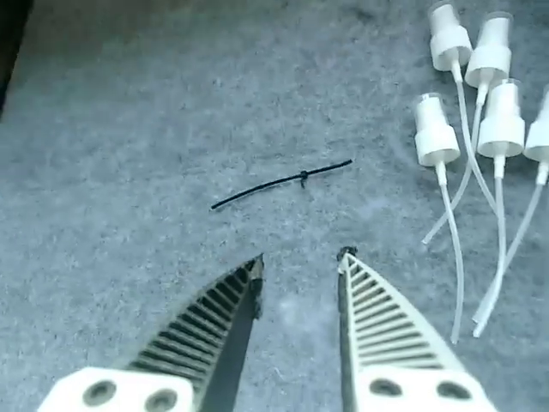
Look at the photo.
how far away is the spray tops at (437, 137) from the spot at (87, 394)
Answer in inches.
Roughly 8.3 in
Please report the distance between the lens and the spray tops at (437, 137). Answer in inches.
Roughly 8.7 in
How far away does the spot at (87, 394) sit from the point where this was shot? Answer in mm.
Roughly 73 mm
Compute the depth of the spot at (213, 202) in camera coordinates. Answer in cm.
Roughly 29.8 cm
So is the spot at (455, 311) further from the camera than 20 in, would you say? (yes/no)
No
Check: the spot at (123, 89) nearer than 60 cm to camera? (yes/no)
Yes
